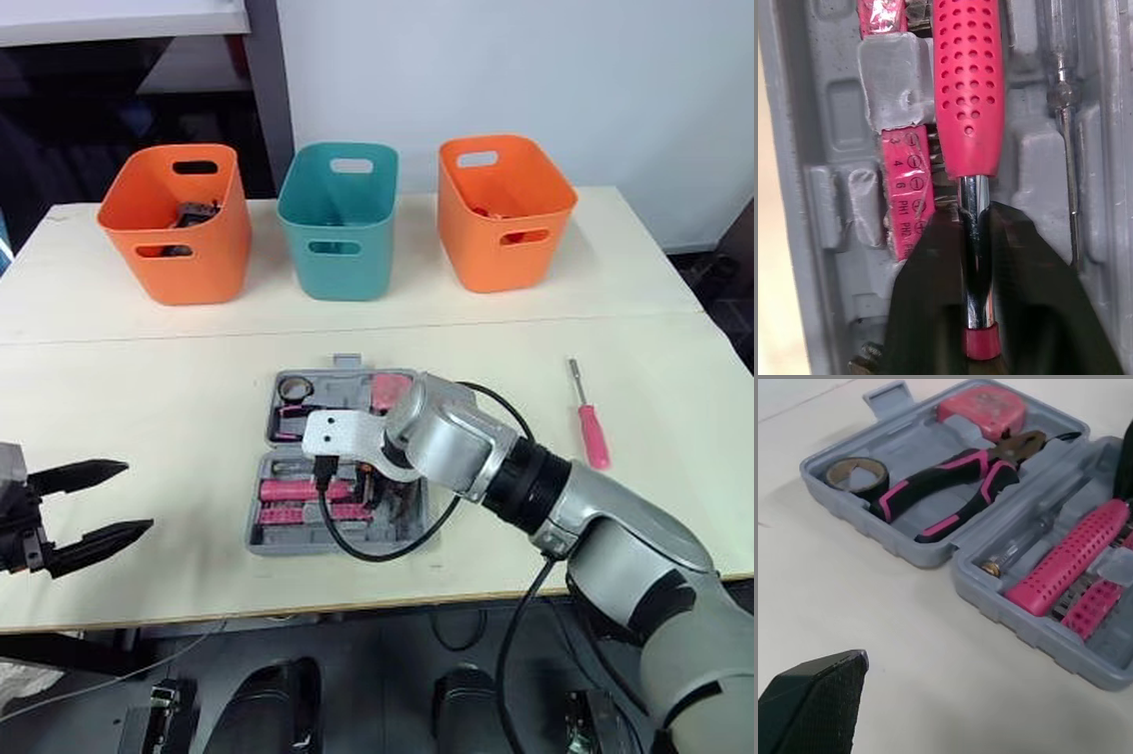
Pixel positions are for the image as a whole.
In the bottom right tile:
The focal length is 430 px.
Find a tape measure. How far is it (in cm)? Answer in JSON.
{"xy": [979, 406], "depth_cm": 34.1}
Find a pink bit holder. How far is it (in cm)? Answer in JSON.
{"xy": [1109, 587], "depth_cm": 24.4}
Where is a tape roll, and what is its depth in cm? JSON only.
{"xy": [855, 475], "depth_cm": 29.0}
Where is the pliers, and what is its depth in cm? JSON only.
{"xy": [940, 479], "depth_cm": 29.1}
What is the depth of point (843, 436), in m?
0.337
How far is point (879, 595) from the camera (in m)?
0.246
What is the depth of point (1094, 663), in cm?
20.9
